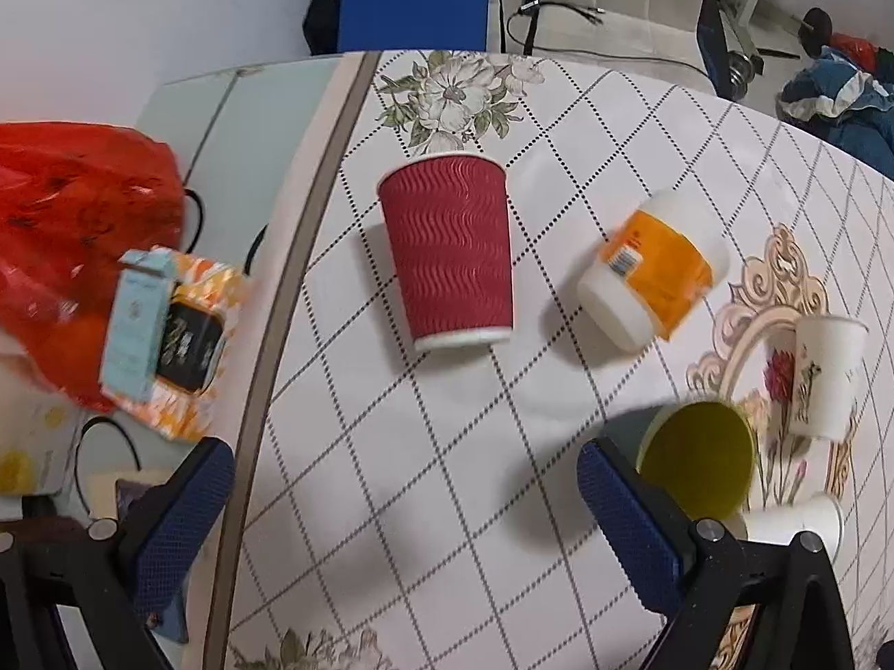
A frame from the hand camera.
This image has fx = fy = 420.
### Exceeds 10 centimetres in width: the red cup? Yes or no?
no

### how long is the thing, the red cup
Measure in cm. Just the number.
11.0

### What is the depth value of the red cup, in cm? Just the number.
23.0

